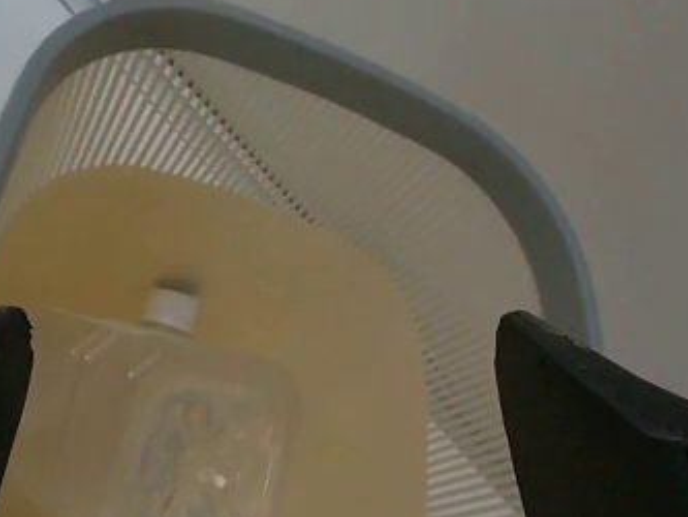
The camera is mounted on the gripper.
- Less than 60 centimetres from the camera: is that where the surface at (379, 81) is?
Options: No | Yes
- Yes
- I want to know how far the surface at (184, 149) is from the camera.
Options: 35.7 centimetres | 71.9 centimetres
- 35.7 centimetres
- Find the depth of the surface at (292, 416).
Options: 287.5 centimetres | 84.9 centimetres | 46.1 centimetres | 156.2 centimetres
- 46.1 centimetres
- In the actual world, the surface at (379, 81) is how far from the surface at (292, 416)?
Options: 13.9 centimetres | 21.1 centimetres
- 21.1 centimetres
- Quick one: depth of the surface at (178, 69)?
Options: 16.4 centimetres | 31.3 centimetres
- 31.3 centimetres
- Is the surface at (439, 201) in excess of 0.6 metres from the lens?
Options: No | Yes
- No
